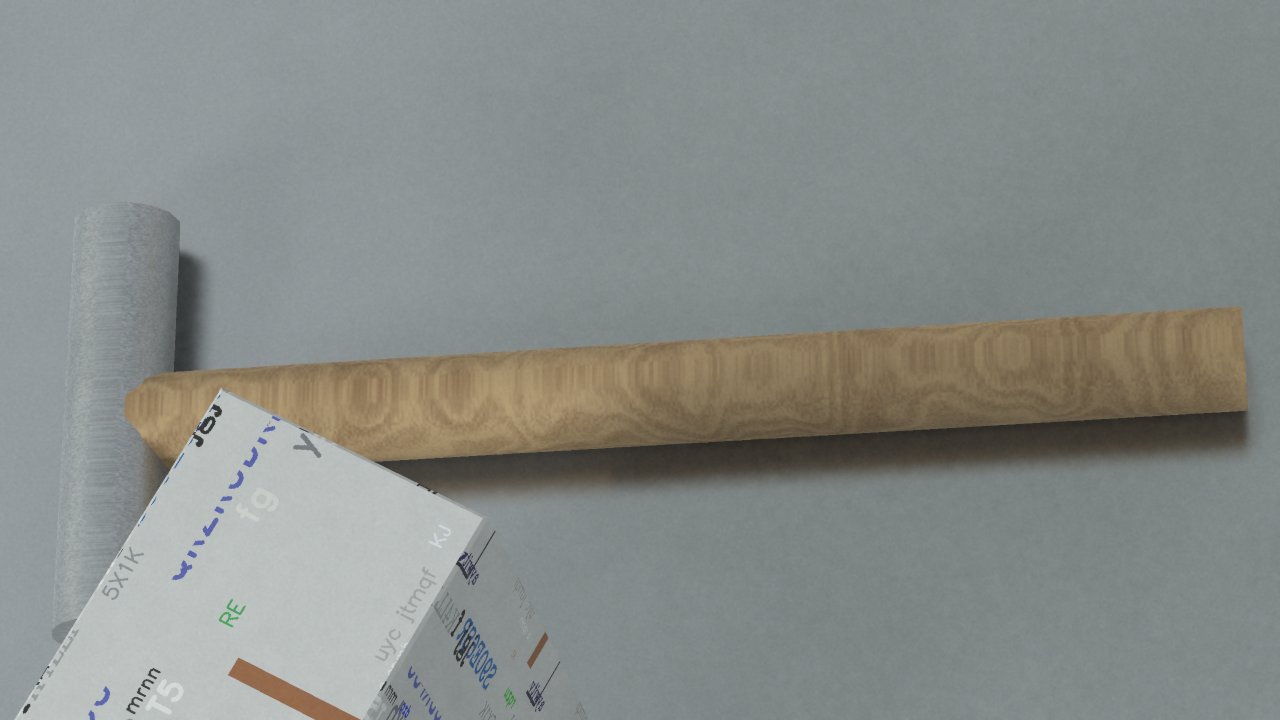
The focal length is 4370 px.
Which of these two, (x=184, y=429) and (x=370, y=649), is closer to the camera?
(x=370, y=649)

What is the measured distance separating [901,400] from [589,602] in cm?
9.0

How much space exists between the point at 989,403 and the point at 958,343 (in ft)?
0.05

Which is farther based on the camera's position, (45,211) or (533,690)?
(45,211)

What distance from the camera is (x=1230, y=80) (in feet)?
3.57

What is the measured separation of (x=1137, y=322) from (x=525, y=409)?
148 mm

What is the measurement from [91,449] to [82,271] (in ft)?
0.16

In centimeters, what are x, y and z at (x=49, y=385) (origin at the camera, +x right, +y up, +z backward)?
(-14.9, -0.6, -110.2)

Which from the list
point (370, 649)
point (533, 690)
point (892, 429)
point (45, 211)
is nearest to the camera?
point (370, 649)

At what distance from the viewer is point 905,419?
1046 millimetres

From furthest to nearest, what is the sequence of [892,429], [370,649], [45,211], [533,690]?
[45,211], [892,429], [533,690], [370,649]

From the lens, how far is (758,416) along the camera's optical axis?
41.26 inches

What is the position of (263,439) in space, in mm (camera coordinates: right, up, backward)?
(-79, -17, -915)

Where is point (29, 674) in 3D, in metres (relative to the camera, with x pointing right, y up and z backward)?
(-0.150, -0.077, -1.071)

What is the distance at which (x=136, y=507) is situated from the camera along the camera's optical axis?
3.474ft

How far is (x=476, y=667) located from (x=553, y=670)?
1.96 inches

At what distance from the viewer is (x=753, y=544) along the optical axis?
3.466 ft

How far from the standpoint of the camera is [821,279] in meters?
1.08

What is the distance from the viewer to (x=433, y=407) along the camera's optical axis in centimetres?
105.7

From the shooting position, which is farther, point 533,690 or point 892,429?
point 892,429

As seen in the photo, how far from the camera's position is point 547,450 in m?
1.06

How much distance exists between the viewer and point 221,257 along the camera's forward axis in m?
1.11

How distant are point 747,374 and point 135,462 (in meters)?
0.15
